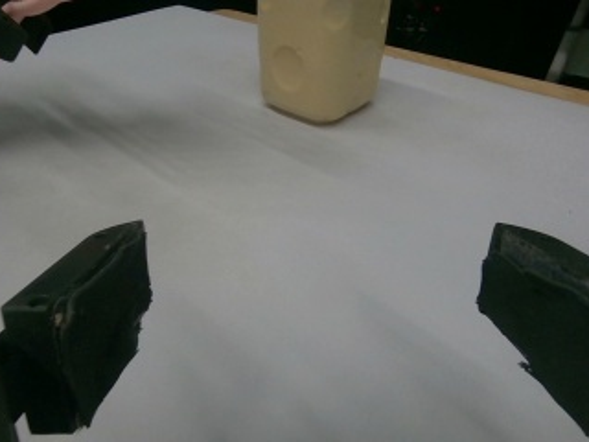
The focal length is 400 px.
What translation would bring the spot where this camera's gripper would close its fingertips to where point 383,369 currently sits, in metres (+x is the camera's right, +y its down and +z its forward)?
(0.033, 0.053, 0.051)

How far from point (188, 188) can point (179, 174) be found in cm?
2.0

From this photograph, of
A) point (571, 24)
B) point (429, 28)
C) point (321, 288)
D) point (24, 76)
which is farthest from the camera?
point (429, 28)

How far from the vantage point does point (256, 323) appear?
17.9 centimetres

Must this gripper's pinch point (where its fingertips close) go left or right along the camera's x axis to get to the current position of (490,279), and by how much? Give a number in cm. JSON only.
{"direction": "right", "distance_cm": 4.0}

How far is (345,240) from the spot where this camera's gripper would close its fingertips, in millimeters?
111

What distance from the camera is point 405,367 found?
164 mm

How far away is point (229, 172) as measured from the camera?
27.2 cm

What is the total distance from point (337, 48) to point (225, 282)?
183 mm

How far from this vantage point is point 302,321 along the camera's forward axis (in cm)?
18.0

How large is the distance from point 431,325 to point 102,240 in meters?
0.148

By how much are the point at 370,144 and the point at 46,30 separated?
0.228 metres

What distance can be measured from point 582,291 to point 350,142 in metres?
0.248

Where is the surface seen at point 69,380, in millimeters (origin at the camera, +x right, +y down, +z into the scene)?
(-36, 26, 62)

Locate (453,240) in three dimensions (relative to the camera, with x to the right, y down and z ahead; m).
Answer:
(0.087, 0.011, 0.223)

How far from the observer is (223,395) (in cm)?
15.3

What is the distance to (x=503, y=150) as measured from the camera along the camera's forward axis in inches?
11.79

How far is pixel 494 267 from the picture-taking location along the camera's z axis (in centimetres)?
8.8

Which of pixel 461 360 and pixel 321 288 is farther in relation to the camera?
pixel 321 288

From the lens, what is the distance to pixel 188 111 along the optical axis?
13.47 inches

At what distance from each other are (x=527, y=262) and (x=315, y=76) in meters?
0.245

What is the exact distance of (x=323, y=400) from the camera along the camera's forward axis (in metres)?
0.153

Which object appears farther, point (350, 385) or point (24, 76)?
point (24, 76)

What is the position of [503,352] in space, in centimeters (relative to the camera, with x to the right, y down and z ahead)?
(8.7, 5.5, 17.0)

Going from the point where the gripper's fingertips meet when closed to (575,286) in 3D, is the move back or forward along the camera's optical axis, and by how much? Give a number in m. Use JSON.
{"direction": "back", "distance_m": 0.044}

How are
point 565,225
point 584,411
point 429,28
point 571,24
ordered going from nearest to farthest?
point 584,411 < point 565,225 < point 571,24 < point 429,28

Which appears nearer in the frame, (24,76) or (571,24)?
(24,76)
